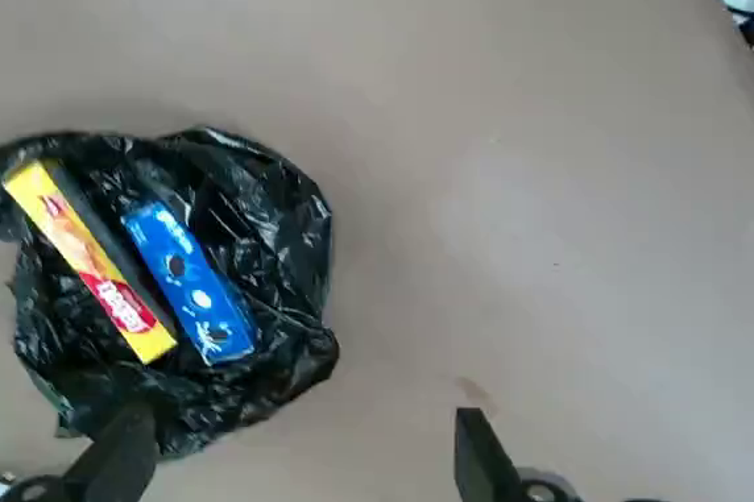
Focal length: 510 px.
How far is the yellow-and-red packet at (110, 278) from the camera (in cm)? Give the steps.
True size ≈ 20.0 cm
Edges: (23, 167), (166, 349)
Size in the image = √((166 - 23)² + (349 - 167)²) = 231 px
Depth = focal length · true size / size in the image = 510 · 20.0 / 231 = 44.2 cm
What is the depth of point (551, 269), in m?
0.60
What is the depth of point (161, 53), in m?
0.47
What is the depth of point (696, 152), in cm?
56.7
